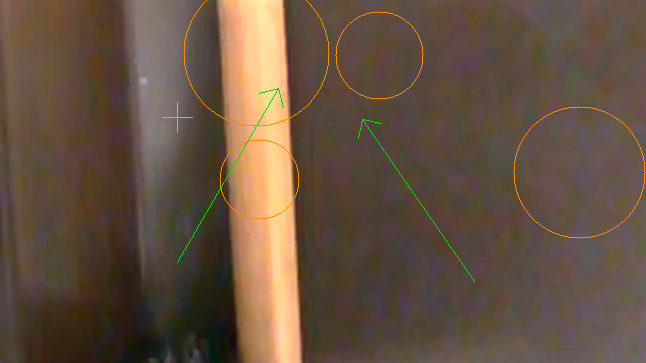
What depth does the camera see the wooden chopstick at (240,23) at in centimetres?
Around 8.4 centimetres.
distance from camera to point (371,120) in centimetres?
Around 9.1 centimetres.
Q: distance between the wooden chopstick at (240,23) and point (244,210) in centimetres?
Around 2.1 centimetres.
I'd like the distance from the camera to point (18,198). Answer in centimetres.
Around 7.9 centimetres.
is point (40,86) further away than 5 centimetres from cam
Yes.
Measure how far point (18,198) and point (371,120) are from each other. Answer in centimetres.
Around 4.0 centimetres.
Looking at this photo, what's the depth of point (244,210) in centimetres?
Around 8.8 centimetres.
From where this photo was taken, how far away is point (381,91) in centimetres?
Around 9.0 centimetres.
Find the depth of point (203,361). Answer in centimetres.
Around 8.5 centimetres.
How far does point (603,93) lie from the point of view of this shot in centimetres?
Around 8.8 centimetres.
